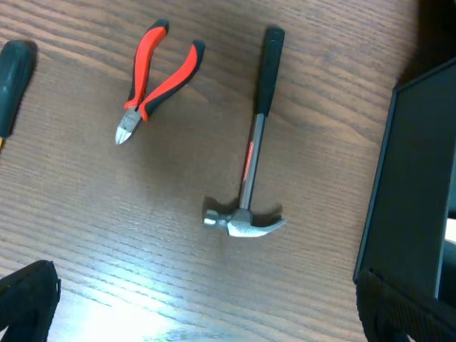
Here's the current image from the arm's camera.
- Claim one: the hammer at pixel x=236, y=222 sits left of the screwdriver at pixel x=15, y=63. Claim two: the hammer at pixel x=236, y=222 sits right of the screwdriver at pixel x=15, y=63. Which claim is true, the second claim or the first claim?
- The second claim
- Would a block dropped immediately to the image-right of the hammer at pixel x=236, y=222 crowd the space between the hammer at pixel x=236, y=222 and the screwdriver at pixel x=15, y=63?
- No
